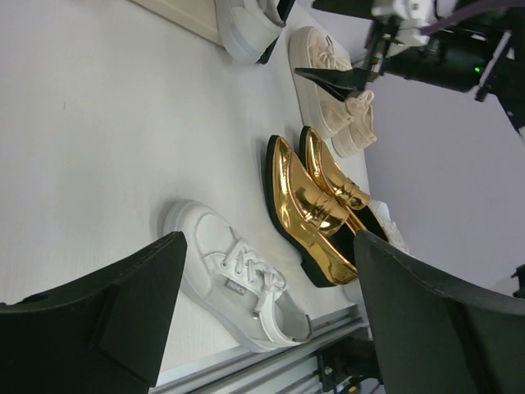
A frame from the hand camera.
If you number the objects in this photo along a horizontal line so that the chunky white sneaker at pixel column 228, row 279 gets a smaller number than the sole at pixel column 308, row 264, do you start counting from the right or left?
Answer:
left
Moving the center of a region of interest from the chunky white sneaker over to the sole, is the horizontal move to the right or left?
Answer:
right
